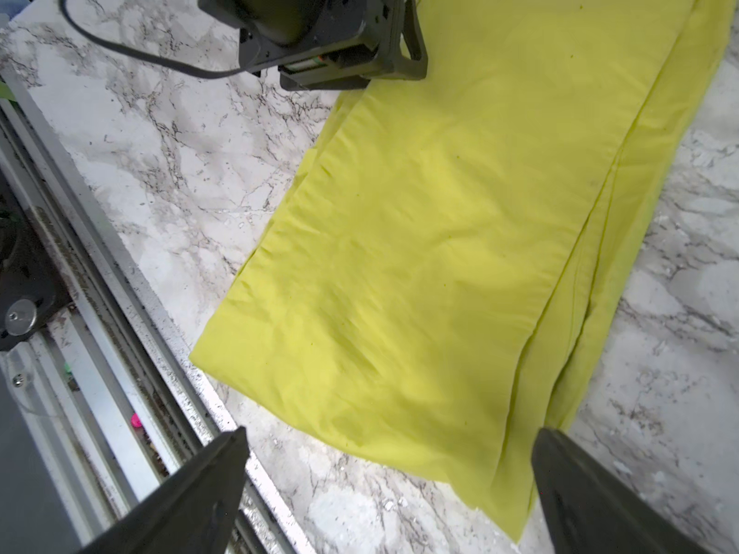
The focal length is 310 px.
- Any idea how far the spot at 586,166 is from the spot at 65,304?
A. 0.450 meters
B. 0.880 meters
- A.
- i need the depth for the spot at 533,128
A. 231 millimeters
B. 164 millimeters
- A.
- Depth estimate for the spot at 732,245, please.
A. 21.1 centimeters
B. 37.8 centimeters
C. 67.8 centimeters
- A.
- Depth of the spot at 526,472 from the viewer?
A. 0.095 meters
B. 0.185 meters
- B.
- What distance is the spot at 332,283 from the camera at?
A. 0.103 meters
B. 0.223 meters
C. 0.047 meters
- B.
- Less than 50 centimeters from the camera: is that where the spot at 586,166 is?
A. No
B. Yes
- B.
